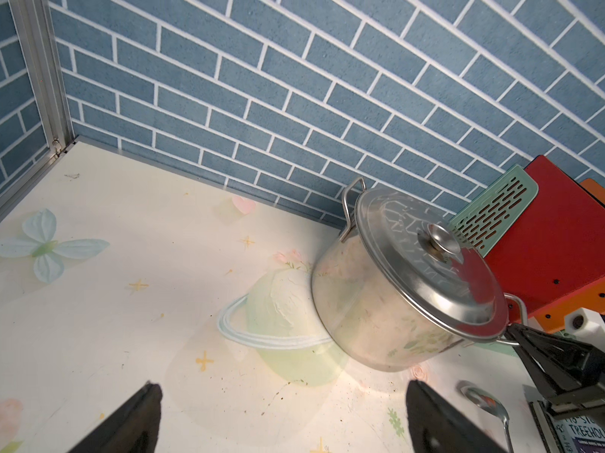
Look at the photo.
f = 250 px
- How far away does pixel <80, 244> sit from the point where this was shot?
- Its depth is about 33.9 cm.
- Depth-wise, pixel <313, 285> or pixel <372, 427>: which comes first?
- That's pixel <372, 427>.
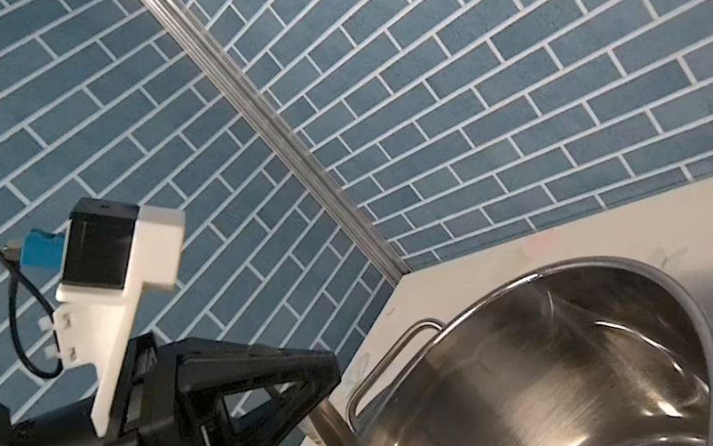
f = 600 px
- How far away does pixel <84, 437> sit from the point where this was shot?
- Its depth is about 29.4 cm.
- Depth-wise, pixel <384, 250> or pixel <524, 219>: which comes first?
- That's pixel <524, 219>.
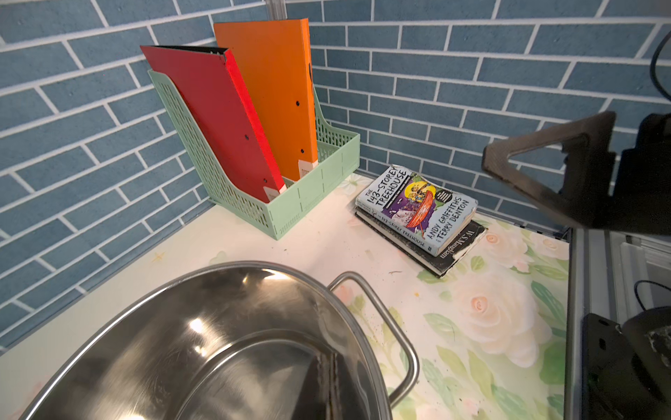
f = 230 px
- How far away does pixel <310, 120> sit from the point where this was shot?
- Its depth is about 45.3 cm.
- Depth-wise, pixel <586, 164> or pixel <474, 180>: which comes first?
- That's pixel <586, 164>.
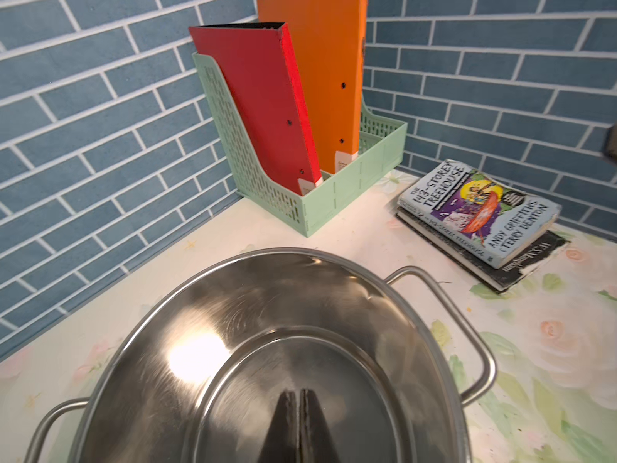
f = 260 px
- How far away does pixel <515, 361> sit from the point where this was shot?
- Its depth is about 32.9 cm.
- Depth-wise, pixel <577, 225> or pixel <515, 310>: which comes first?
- That's pixel <515, 310>.
